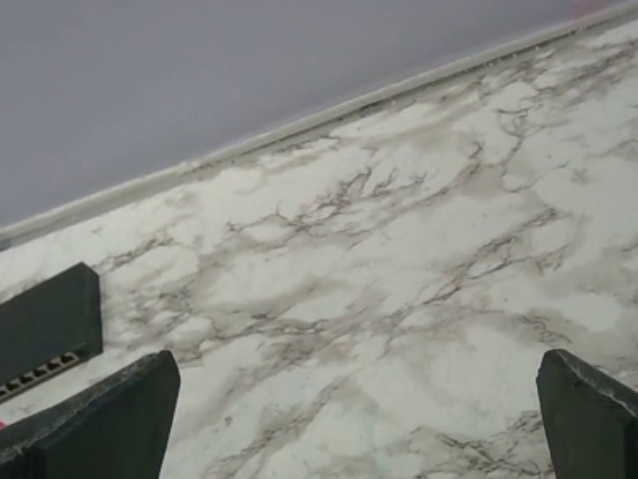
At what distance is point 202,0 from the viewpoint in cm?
59.3

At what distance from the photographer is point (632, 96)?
52.2 centimetres

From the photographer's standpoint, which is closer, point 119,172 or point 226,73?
point 226,73

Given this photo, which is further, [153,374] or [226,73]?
[226,73]

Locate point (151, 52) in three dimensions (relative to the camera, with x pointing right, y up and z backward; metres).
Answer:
(-0.156, 0.176, -0.630)

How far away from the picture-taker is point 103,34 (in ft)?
2.012

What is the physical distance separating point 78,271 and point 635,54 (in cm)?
55.5

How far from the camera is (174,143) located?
714 mm

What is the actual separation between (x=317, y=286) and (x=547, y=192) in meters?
0.204

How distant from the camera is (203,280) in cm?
59.7

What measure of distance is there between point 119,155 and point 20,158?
103 mm

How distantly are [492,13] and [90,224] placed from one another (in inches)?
18.68

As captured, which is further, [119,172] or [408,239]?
[119,172]

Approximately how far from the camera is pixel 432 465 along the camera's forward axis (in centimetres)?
40.7

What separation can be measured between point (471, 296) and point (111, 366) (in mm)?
326

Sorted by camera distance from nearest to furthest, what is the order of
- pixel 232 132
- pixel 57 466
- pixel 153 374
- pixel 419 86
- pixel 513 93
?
1. pixel 57 466
2. pixel 153 374
3. pixel 513 93
4. pixel 419 86
5. pixel 232 132

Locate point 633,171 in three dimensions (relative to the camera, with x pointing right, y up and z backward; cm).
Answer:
(24.5, 5.3, -47.7)

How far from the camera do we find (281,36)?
0.624m

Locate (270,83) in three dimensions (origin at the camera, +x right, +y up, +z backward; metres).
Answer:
(-0.048, 0.157, -0.665)

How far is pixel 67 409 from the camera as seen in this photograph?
0.355 feet

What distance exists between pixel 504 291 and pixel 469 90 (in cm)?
23.1

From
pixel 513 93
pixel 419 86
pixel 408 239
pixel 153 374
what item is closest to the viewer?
pixel 153 374

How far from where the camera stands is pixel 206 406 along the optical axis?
0.510 metres
